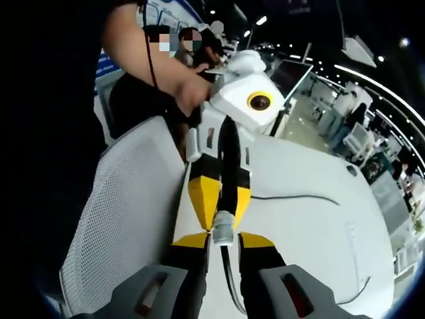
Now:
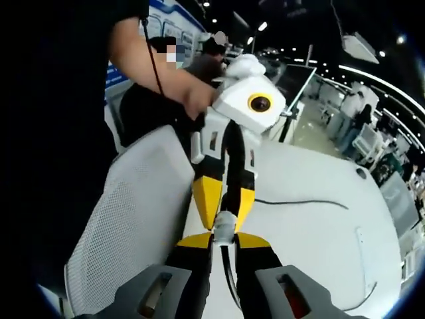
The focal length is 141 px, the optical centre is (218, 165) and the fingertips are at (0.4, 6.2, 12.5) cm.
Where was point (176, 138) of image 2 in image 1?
[166, 130]
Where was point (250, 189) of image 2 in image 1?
[245, 188]
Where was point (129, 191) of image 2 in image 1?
[119, 186]
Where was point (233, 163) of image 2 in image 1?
[228, 161]
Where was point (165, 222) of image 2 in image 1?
[156, 218]
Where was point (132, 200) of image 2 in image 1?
[122, 195]
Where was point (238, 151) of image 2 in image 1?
[233, 149]
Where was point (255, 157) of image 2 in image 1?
[250, 155]
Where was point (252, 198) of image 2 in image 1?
[248, 196]
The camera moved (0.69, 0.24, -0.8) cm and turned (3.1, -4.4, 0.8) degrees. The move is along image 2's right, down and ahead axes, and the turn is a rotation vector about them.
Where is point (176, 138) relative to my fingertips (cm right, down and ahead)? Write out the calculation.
In image 1: (166, 130)
Lens distortion: small
With the camera's turn undone = (166, 130) rotated by (-3.1, 4.4, -0.8) degrees = (178, 139)
Disparity in x = 178 - 176 = 2 px, too small to triangulate
Depth by eye ≈ 32.6 cm
Right of the camera ≈ -10.3 cm
Down from the camera ≈ -6.4 cm
Offset = (right, down, depth) - fingertips = (-10.3, -6.4, 32.6) - (0.4, 6.2, 12.5) = (-10.7, -12.6, 20.1) cm
Would closing now pinch that exact spot? no
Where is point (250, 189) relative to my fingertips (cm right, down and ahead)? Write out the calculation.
In image 1: (245, 188)
Lens distortion: small
With the camera's turn undone = (245, 188) rotated by (-3.1, 4.4, -0.8) degrees = (257, 196)
Disparity in x = 257 - 250 = 7 px, too small to triangulate
Depth by eye ≈ 15.2 cm
Right of the camera = (x - centre x) · depth / focal length = (250 - 218) · 15.2 / 141 = 3.4 cm
Down from the camera = (y - centre y) · depth / focal length = (189 - 165) · 15.2 / 141 = 2.6 cm
Offset = (right, down, depth) - fingertips = (3.4, 2.6, 15.2) - (0.4, 6.2, 12.5) = (3.0, -3.6, 2.7) cm
Would closing now pinch that exact spot? no
